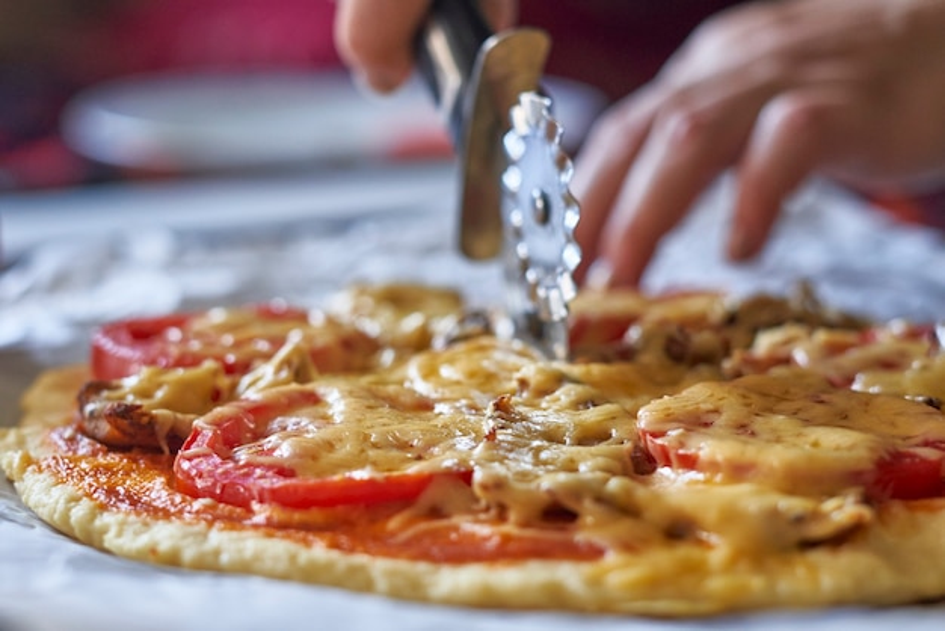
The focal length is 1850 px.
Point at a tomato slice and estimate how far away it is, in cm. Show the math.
Pixel: (280, 480)
Edge pixels: (180, 450), (470, 480)
Size in the image = √((470 − 180)² + (480 − 450)²) = 292 px
True size ≈ 5.9 cm
Depth = focal length × true size ÷ size in the image = 1850 × 5.9 ÷ 292 = 37.4 cm
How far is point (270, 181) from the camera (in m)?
0.79
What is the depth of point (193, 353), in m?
0.45
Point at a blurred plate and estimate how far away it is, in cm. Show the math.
Pixel: (270, 121)
Edge pixels: (62, 126), (597, 112)
Size in the image = √((597 − 62)² + (126 − 112)²) = 535 px
True size ≈ 25.0 cm
Depth = focal length × true size ÷ size in the image = 1850 × 25.0 ÷ 535 = 86.4 cm
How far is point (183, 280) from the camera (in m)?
0.61
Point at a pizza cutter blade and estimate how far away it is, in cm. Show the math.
Pixel: (539, 228)
Edge pixels: (533, 92), (545, 355)
Size in the image = √((545 − 533)² + (355 − 92)²) = 263 px
True size ≈ 6.3 cm
Depth = focal length × true size ÷ size in the image = 1850 × 6.3 ÷ 263 = 44.3 cm
